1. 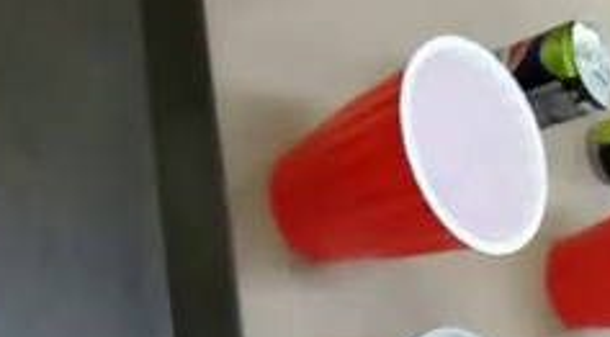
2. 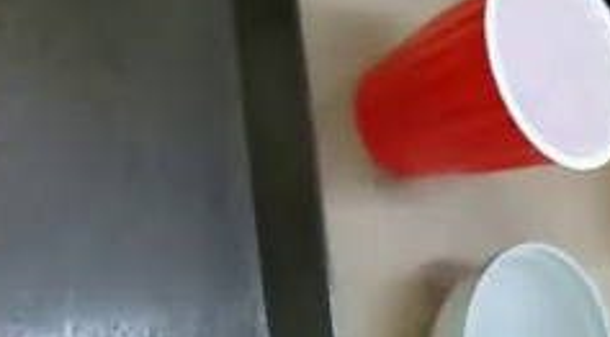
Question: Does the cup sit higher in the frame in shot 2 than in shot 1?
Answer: yes

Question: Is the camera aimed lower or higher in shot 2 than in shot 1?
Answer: lower

